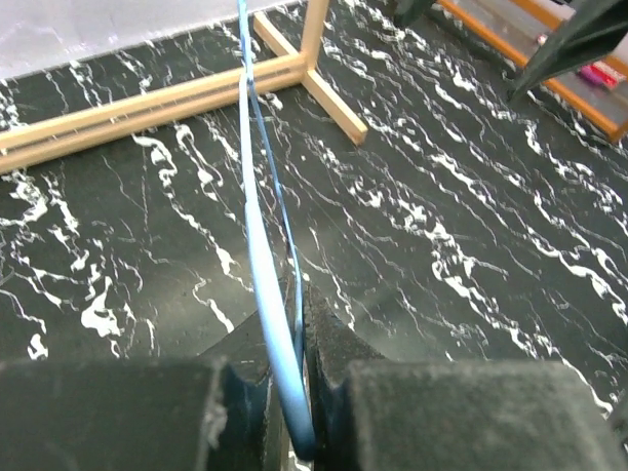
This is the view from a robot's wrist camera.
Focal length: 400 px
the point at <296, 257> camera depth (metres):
0.413
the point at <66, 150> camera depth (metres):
0.429
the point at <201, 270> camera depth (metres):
0.396
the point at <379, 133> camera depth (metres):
0.547
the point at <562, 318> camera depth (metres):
0.442
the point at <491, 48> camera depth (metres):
0.713
